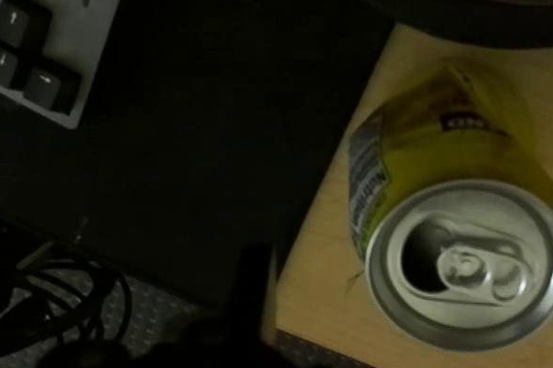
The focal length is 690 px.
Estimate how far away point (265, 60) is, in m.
0.29
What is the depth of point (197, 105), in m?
0.30
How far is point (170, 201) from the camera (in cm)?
32.1
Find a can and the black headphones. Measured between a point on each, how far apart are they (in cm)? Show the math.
Can: pixel (461, 225), depth ≈ 18.2 cm
Black headphones: pixel (473, 3), depth ≈ 22.5 cm
Offset in the image plane ≈ 7.2 cm
Depth offset = 22.5 - 18.2 = 4.3 cm
Straight-line distance = √(offset in the image plane² + depth offset²) = √(7.2² + 4.3²) = 8.4 cm
